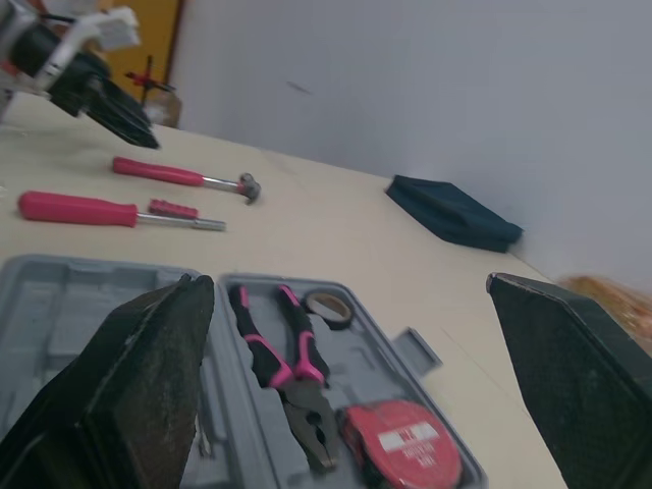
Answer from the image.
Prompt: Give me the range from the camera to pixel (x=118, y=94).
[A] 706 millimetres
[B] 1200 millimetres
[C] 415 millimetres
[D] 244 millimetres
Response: C

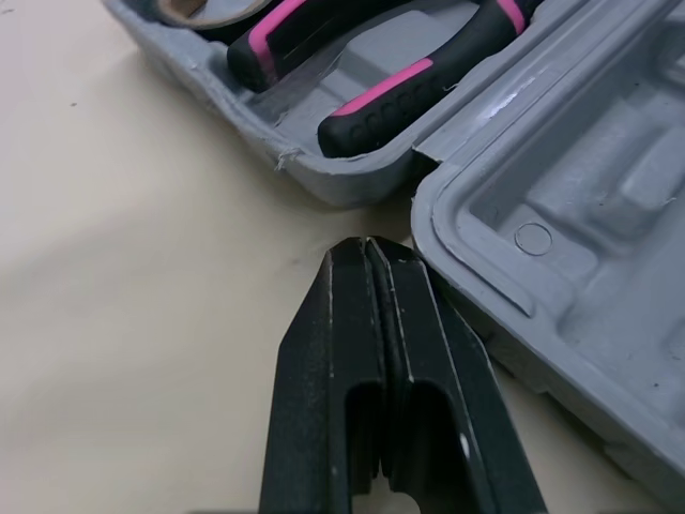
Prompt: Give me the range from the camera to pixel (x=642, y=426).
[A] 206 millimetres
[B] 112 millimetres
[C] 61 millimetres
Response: C

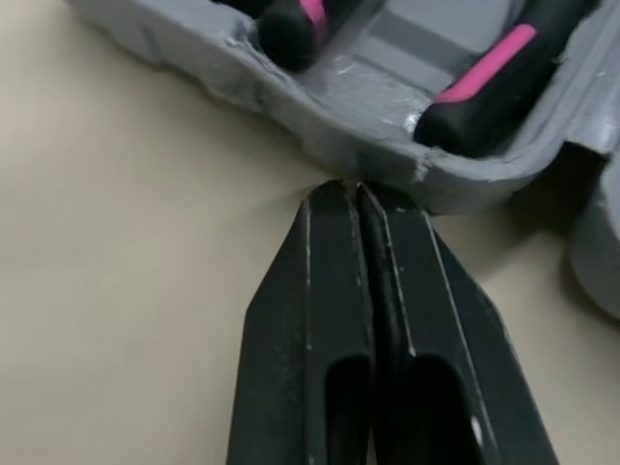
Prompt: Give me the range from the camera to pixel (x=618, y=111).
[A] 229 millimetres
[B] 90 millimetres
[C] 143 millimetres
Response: B

